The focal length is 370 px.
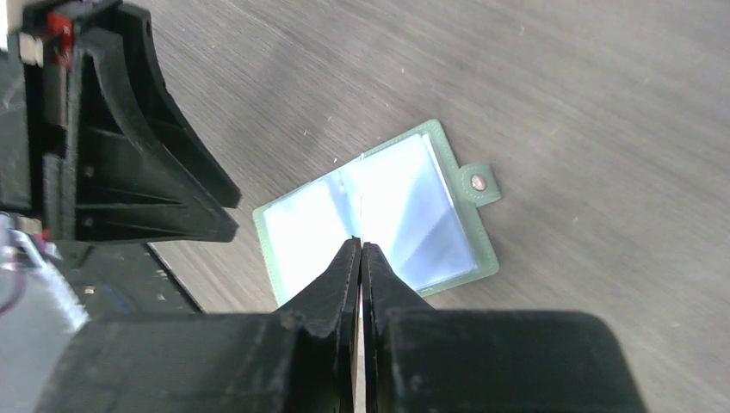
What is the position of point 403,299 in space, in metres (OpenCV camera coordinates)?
(0.008, 0.021, 0.087)

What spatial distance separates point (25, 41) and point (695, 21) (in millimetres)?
305

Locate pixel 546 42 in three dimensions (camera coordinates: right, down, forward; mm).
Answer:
(108, -99, 222)

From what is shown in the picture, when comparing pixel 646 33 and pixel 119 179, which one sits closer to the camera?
pixel 119 179

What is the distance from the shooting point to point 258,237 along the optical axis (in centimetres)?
29.6

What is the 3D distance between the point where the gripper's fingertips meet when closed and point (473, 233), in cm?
10.7

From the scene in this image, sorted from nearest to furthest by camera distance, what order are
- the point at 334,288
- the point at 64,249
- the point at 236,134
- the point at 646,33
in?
the point at 334,288 < the point at 646,33 < the point at 236,134 < the point at 64,249

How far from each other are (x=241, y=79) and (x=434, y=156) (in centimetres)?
18.3

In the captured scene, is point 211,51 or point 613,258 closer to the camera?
point 613,258

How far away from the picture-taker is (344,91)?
0.899 feet

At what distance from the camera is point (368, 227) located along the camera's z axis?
254 mm

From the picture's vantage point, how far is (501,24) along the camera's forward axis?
233 millimetres

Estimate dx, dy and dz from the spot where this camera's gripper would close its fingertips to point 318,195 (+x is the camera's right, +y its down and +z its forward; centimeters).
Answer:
(-3.2, -2.6, 11.9)

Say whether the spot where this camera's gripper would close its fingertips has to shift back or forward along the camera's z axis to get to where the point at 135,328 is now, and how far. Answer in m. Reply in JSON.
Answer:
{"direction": "back", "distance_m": 0.116}

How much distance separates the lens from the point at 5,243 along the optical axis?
434 millimetres

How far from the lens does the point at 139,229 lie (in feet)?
0.660

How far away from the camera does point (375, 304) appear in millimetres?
84

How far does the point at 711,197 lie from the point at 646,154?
0.117 feet

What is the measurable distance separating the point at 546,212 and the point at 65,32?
0.244m

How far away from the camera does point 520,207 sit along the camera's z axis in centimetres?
22.3

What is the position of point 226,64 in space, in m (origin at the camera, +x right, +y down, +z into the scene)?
(-0.122, -0.125, 0.321)

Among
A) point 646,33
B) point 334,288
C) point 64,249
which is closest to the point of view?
point 334,288

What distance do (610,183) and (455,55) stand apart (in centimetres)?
12.2

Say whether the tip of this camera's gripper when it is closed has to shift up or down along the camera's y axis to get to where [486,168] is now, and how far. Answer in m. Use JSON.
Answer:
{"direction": "up", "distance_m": 0.041}

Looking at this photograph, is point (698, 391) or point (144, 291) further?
point (144, 291)

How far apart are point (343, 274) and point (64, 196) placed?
0.483 ft

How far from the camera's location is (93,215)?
18.4cm
